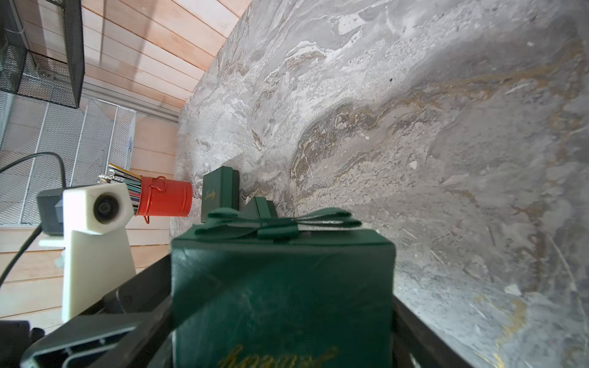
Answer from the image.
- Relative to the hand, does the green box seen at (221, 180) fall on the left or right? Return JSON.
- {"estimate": "left"}
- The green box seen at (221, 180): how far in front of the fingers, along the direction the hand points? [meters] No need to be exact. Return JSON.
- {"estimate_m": 0.24}
